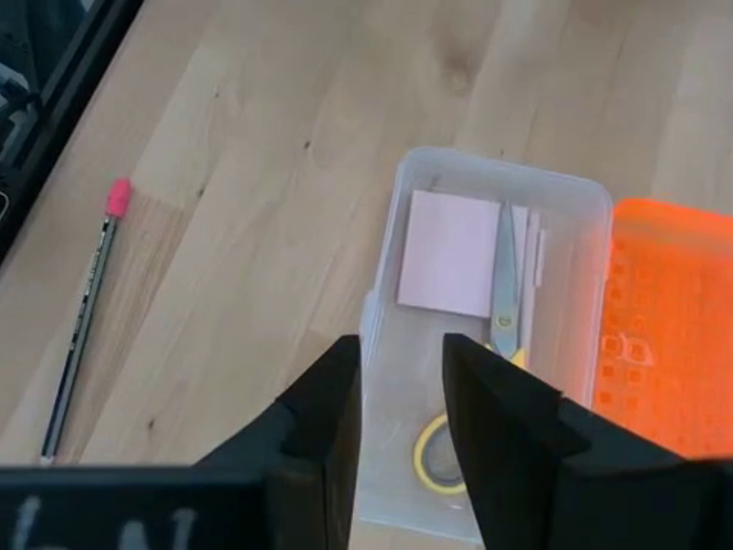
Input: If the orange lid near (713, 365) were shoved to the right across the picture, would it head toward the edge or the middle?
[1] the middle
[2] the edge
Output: 2
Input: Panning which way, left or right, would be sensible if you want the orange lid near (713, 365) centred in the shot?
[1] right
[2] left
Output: 1
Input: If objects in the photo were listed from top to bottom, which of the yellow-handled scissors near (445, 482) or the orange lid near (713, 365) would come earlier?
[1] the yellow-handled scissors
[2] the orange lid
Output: 2
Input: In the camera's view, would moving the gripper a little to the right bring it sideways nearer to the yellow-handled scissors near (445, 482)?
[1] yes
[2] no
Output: 1
